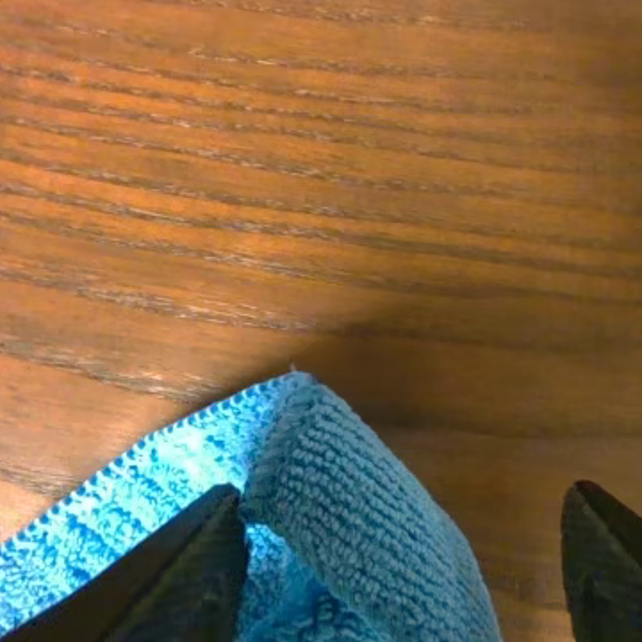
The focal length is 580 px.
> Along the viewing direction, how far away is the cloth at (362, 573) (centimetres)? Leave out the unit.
8.8
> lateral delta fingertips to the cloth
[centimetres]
left: 0.5
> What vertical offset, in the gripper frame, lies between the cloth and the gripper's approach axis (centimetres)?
down: 0.1
